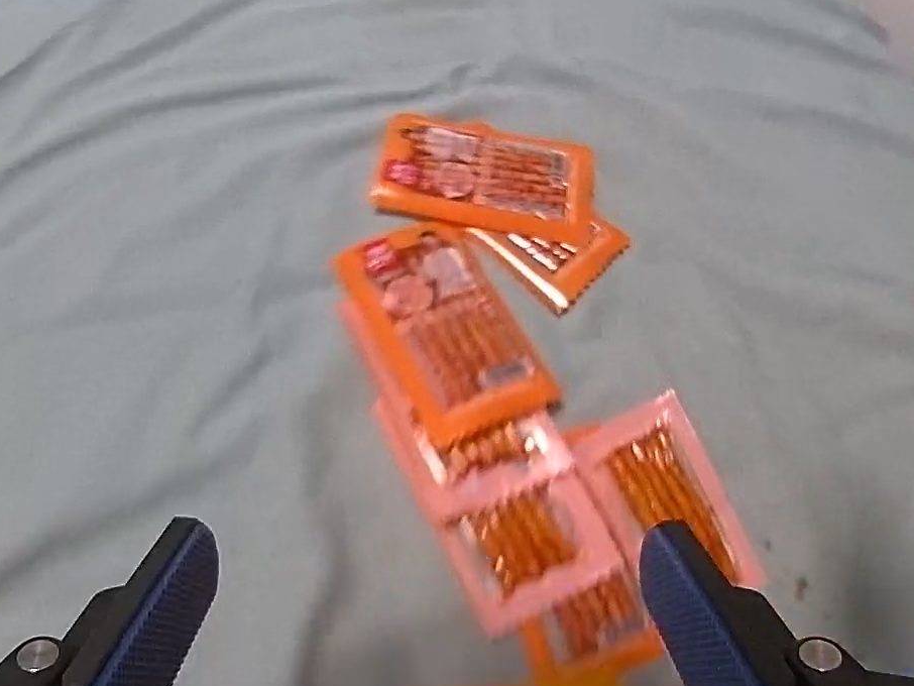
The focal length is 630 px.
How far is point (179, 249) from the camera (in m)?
0.28
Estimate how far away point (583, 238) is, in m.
0.30
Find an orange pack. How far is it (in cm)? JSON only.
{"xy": [468, 175], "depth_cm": 30.5}
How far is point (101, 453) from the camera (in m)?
0.24
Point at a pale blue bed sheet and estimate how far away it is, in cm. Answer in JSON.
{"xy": [3, 293], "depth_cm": 26.0}
